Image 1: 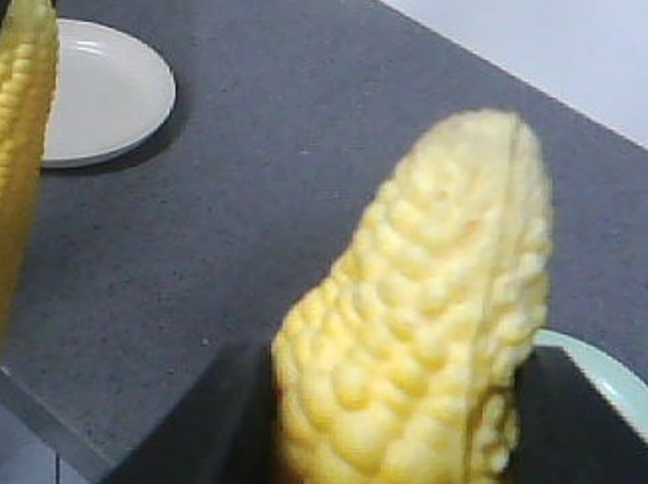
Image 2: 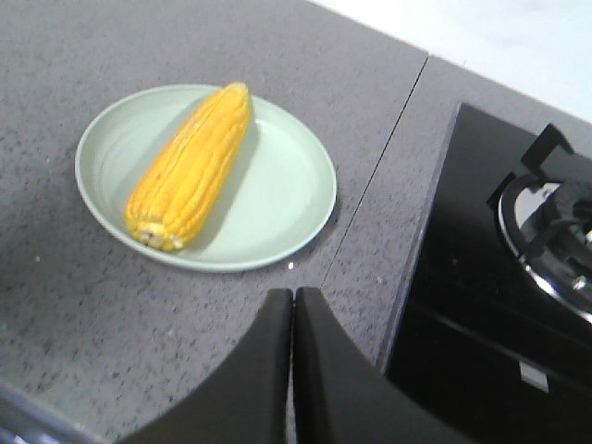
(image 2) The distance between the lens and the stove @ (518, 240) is 40 cm.
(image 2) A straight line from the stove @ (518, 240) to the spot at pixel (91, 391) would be 34 cm long.
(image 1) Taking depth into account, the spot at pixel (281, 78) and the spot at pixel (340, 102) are 6 cm apart.
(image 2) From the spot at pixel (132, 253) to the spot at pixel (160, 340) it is 6 cm.
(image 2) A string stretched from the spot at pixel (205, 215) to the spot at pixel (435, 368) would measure 18 cm.
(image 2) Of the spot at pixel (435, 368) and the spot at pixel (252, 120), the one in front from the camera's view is the spot at pixel (435, 368).
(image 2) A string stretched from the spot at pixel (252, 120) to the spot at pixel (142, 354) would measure 23 cm.
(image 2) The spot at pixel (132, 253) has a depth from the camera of 30 cm.
